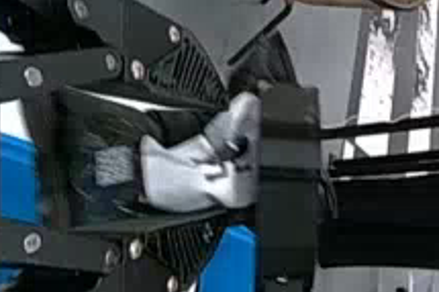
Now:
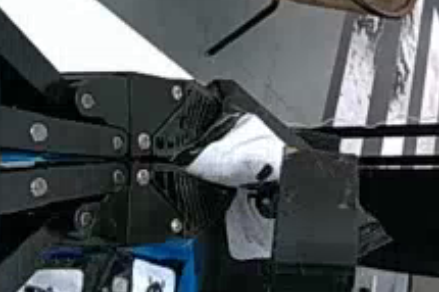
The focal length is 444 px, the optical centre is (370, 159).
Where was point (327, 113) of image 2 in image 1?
[350, 115]
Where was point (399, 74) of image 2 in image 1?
[419, 72]
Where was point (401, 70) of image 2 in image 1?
[421, 68]
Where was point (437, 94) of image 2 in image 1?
out of view
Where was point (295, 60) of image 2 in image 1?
[314, 65]
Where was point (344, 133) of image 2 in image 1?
[368, 130]
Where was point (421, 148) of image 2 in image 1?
out of view
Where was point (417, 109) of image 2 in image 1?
out of view
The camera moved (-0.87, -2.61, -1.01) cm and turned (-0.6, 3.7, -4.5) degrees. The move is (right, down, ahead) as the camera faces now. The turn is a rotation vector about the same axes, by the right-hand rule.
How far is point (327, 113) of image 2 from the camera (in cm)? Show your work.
In image 1: (350, 115)
Lens distortion: small
Corrected for the turn = (350, 115) rotated by (0.6, -3.7, 4.5) degrees = (325, 108)
Shift in y = 108 - 113 = -5 px, too small to triangulate
Estimated depth ≈ 244.0 cm
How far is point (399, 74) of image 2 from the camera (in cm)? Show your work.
In image 1: (419, 72)
Lens distortion: small
Corrected for the turn = (419, 72) rotated by (0.6, -3.7, 4.5) degrees = (397, 71)
Shift in y = 71 - 74 = -3 px, too small to triangulate
Estimated depth ≈ 354.4 cm
